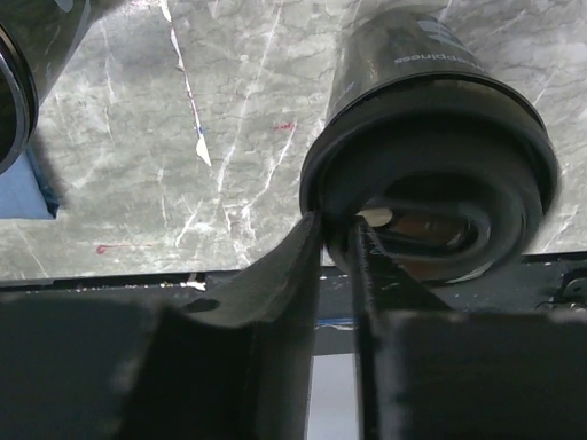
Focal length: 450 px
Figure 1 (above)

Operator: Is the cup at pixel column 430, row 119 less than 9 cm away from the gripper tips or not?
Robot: Yes.
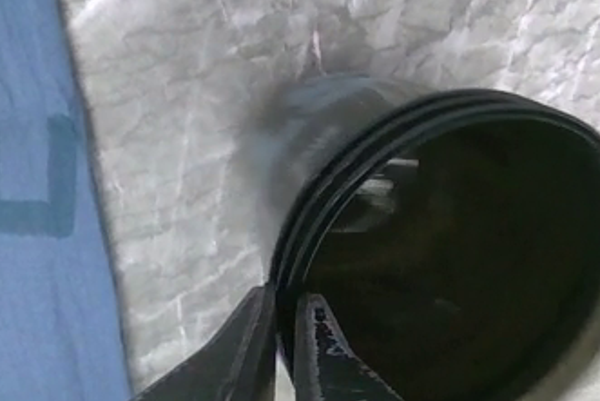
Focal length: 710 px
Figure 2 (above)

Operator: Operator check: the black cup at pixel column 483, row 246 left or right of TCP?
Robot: Right.
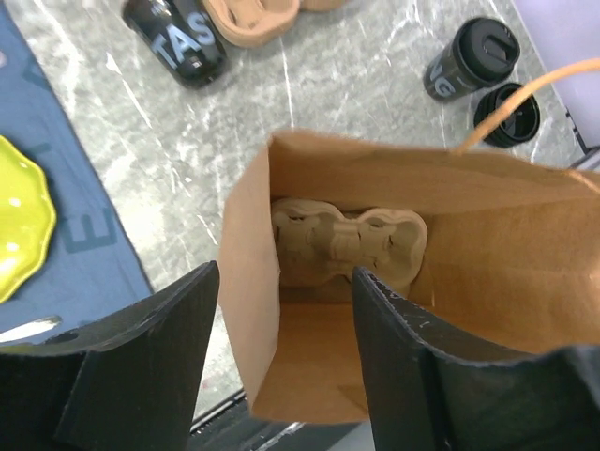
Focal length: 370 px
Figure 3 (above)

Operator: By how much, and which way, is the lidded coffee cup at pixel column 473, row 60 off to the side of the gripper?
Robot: Right: 21.1 cm.
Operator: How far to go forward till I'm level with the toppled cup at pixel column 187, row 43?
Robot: 31.5 cm.
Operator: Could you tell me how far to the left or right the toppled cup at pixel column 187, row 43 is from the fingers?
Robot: Left: 11.7 cm.
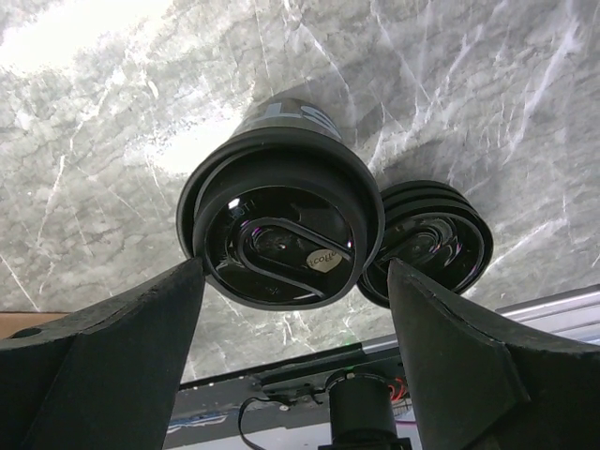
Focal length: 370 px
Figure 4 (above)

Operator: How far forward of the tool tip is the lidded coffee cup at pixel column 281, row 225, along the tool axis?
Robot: 0.6 cm.
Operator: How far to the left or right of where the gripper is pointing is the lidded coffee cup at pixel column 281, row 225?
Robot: Left: 0.4 cm.
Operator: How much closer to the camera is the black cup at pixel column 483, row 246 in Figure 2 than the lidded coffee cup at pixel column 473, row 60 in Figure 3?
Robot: 23.7 cm.
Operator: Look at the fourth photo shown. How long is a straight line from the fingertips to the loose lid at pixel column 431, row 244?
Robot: 13.4 cm.
